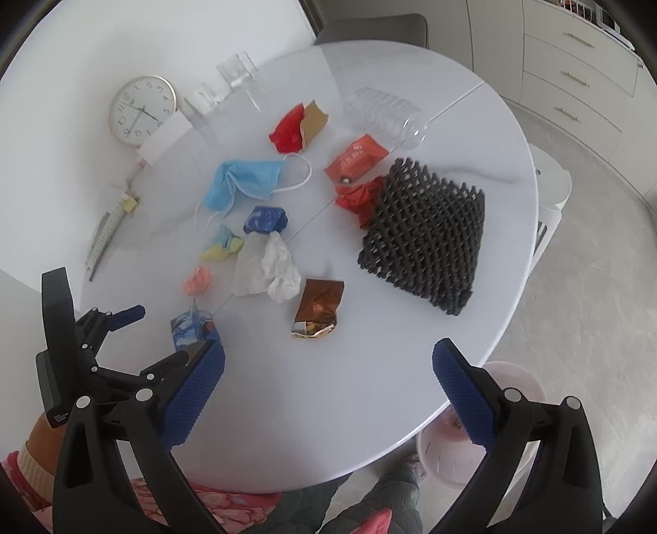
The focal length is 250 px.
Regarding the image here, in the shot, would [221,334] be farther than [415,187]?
Yes

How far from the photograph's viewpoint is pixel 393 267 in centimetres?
20.4

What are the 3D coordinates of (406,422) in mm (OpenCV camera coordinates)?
(68, 131, 184)

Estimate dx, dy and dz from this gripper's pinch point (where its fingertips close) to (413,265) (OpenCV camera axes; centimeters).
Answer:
(6.9, -4.1, 7.3)

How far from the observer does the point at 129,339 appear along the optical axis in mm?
345

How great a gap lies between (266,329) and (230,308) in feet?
0.200

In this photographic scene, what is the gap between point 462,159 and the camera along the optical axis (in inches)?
10.56

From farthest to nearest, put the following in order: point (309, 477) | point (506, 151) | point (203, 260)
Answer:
point (203, 260) → point (506, 151) → point (309, 477)

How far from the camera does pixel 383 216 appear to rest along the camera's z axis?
21.2 cm

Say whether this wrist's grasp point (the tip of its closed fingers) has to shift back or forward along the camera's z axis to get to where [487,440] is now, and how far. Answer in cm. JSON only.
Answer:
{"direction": "back", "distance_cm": 7.6}

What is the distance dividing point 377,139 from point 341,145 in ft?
0.181

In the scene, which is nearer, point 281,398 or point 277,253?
point 281,398

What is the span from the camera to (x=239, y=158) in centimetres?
42.4

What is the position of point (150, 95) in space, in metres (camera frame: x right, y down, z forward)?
(-0.572, -0.569, 0.513)

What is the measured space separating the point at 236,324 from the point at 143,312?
12.7 centimetres

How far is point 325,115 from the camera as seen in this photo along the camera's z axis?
0.354 m

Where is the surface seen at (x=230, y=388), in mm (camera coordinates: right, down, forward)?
(-110, 131, 248)

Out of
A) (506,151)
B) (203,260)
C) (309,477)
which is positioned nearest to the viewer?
(309,477)

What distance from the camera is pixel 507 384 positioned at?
391mm

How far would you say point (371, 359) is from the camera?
21.7 centimetres

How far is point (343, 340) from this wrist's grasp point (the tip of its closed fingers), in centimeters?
10.8

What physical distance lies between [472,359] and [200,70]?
103.0 centimetres

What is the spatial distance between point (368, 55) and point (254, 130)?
0.384 m

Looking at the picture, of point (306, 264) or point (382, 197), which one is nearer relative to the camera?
point (382, 197)

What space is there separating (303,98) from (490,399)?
0.580 m

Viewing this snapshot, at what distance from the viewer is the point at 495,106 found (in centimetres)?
28.9

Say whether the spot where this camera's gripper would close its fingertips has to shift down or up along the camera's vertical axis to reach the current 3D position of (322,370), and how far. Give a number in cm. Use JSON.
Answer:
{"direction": "down", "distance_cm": 5.7}
